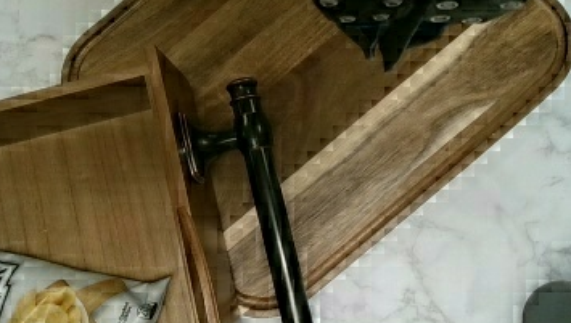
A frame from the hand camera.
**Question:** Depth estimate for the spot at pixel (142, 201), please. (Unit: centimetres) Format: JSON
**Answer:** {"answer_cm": 42}

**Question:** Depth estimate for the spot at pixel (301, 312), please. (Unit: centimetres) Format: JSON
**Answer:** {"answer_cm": 35}

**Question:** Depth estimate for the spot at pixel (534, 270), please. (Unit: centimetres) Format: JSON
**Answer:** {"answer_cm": 42}

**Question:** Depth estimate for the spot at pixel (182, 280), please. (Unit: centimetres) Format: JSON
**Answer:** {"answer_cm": 41}

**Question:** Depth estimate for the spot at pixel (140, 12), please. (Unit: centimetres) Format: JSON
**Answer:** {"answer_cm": 46}

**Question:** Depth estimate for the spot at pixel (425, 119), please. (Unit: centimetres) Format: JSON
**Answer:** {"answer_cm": 42}

